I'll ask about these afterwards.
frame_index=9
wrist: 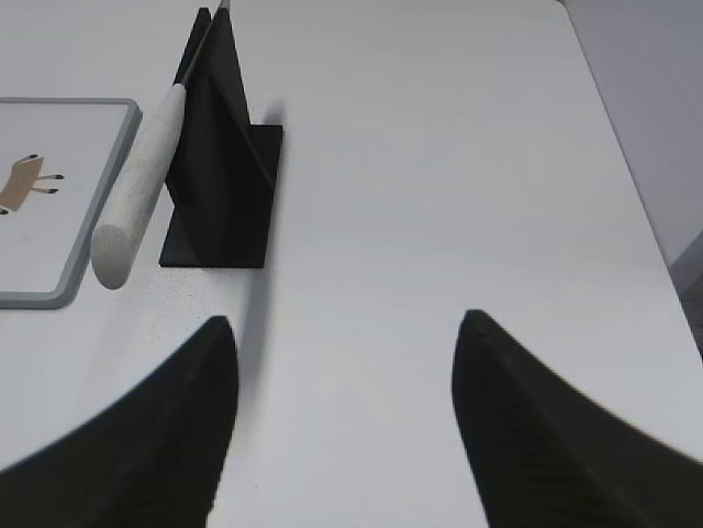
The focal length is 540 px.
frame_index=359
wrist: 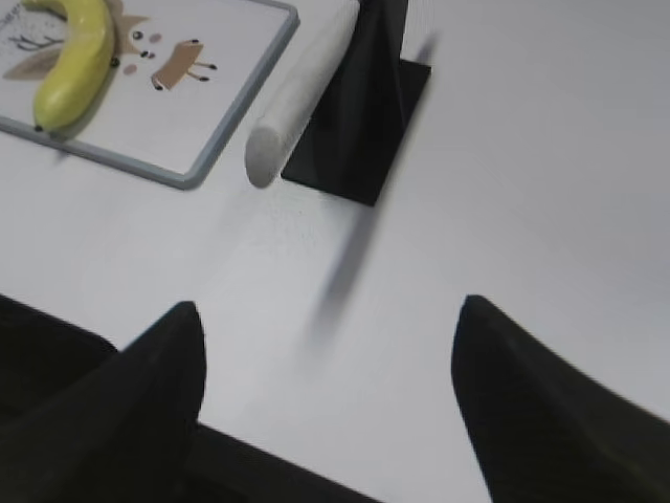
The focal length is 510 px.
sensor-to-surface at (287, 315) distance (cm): 34.7
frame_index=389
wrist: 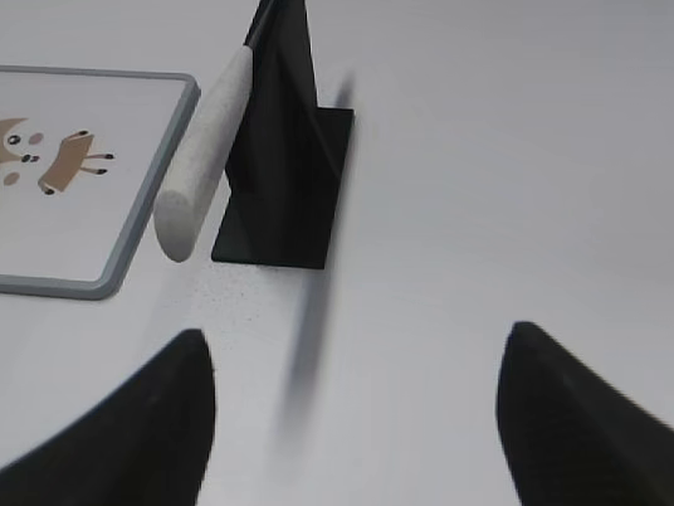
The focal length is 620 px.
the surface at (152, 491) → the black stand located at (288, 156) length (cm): 32.8
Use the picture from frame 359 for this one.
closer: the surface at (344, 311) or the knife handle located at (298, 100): knife handle located at (298, 100)
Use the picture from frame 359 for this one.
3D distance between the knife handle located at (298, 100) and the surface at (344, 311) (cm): 15.7
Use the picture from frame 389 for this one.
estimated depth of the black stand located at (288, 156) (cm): 40.4
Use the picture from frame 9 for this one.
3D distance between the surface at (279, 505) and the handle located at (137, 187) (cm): 19.5
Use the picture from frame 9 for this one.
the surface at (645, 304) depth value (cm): 39.1
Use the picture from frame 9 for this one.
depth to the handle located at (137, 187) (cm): 25.9
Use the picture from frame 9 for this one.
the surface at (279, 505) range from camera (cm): 31.2
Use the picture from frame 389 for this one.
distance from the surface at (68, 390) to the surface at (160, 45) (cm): 32.5
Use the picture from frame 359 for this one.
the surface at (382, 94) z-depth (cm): 39.0
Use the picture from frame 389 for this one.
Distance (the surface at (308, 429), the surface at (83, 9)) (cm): 47.1
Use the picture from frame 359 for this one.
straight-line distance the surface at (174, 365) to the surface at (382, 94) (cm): 32.5
